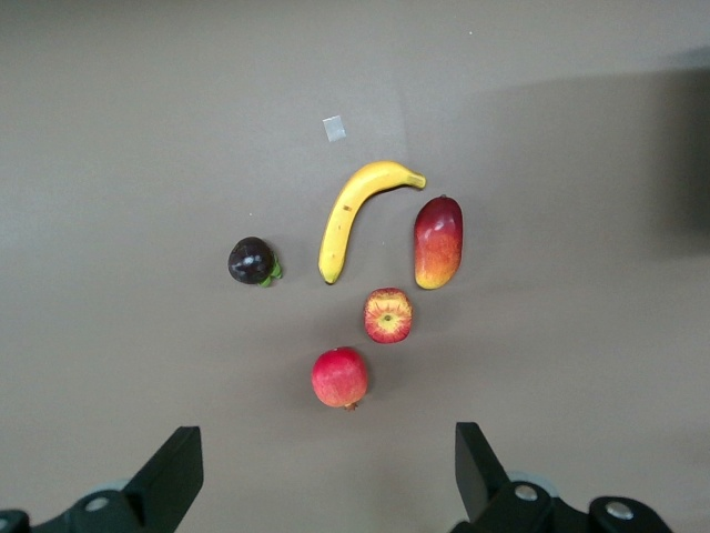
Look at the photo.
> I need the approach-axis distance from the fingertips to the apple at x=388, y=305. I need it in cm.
38.8 cm.
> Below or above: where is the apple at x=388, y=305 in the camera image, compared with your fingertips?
Above.
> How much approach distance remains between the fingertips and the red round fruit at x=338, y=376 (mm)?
390 mm.
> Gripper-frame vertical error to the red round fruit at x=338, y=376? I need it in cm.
Down by 11.0 cm.
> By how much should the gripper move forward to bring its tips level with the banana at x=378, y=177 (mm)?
403 mm.
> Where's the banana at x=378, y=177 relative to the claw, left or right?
Right.
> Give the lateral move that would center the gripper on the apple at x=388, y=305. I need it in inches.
Right by 1.9 in.
